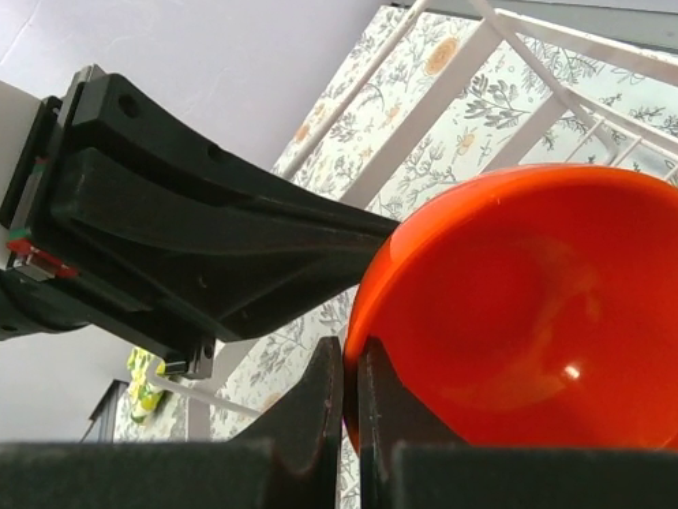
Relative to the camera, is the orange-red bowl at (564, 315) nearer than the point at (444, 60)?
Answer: Yes
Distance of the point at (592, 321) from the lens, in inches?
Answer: Its depth is about 7 in.
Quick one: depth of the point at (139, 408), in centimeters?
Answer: Estimated at 65 cm.
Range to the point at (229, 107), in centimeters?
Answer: Roughly 74 cm.
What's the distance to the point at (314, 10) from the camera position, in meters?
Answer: About 0.71 m from the camera.
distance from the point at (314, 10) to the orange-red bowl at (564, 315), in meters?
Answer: About 0.65 m, straight-line.
